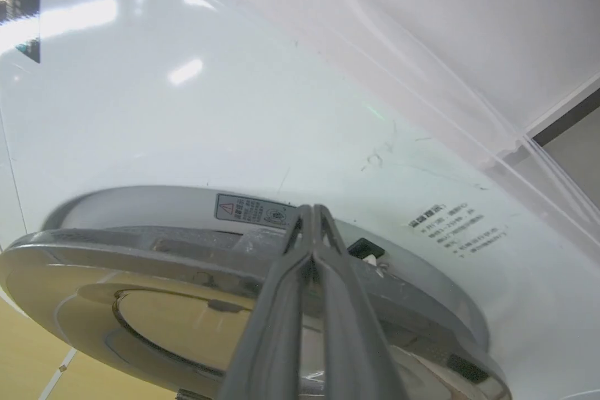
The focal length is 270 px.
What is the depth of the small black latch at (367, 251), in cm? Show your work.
True span ~ 1.8 cm
Edge pixels: (352, 244), (379, 257)
Span in pixels = sqrt((379 - 352)**2 + (257 - 244)**2) = 30 px
Distance from the camera = focal length * true span / span in pixels = 270 * 1.8 / 30 = 16.2 cm
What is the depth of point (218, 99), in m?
0.114
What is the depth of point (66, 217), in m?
0.195
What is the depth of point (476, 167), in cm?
11.6
